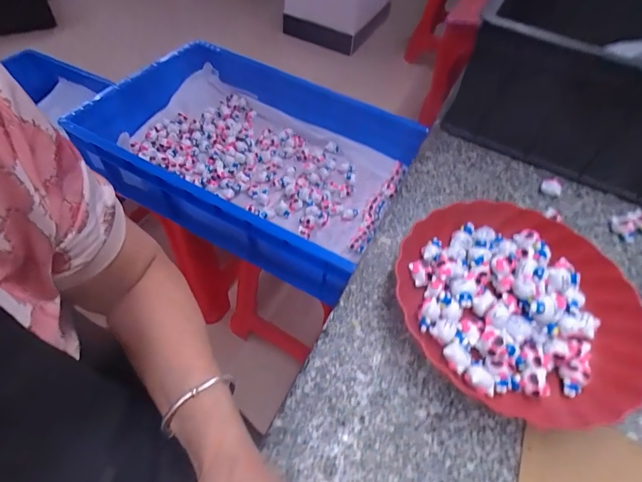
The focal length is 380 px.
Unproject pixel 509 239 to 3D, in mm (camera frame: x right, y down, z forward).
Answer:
(223, -1, 450)

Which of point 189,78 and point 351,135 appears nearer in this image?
point 351,135

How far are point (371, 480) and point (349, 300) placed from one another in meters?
0.166

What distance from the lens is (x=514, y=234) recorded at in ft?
1.465

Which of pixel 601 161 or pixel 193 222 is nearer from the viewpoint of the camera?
pixel 601 161

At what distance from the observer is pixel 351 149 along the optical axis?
35.23 inches

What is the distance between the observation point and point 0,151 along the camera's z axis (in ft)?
0.620

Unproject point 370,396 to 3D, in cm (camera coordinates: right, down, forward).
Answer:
(4.5, 14.3, 35.1)

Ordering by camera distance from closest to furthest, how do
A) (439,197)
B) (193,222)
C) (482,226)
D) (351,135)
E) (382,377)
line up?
(382,377) → (482,226) → (439,197) → (193,222) → (351,135)

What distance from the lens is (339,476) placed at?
31.2 cm

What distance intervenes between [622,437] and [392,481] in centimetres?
21.9

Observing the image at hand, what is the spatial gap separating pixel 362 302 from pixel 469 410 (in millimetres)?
142

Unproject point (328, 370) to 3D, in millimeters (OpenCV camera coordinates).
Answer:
(7, 124, 364)

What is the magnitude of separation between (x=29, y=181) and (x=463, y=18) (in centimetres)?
152.0

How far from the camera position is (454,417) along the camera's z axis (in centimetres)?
34.7

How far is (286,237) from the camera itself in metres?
0.596

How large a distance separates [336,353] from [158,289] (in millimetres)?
178

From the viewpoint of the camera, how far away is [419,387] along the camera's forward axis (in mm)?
361

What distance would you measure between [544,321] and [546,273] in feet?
0.181

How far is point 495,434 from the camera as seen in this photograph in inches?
13.48

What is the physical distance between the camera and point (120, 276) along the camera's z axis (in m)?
0.343

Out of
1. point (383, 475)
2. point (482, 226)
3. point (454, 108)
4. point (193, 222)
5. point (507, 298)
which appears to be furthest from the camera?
point (193, 222)

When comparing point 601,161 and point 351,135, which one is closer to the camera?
point 601,161
